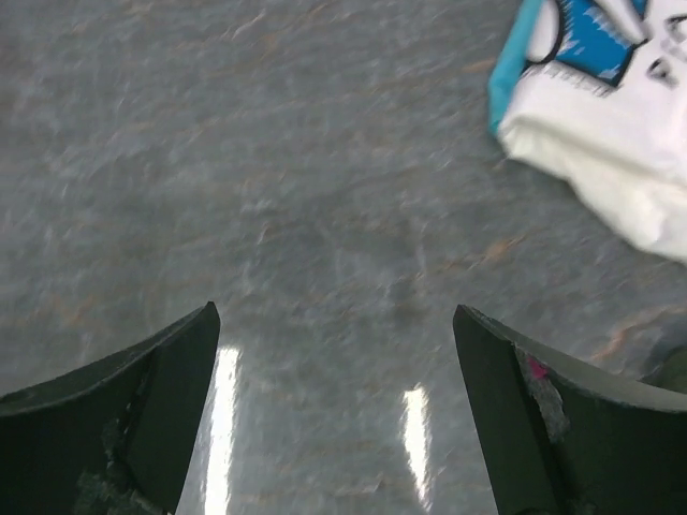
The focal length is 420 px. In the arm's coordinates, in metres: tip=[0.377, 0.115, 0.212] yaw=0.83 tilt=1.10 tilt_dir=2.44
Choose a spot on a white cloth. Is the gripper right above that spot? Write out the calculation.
White cloth: at (595, 117)
Going straight down, the gripper lands at: (356, 339)
Error right in the image ≈ 0.174 m
Error up in the image ≈ 0.149 m
Image right, in the arm's axes = (cos(yaw), sin(yaw)) = (cos(0.83), sin(0.83)) = (0.675, 0.738)
Image up, in the arm's axes = (-sin(yaw), cos(yaw)) = (-0.738, 0.675)
Move = error right × image right + error up × image up = 0.174 × (0.675, 0.738) + 0.149 × (-0.738, 0.675) = (0.007, 0.229) m
New position = tip + move = (0.377, 0.115) + (0.007, 0.229) = (0.384, 0.344) m
Length of the move = √(0.007² + 0.229²) = 0.229 m
Lined up (within 0.02 m)? 0.229 ≥ 0.02, so no
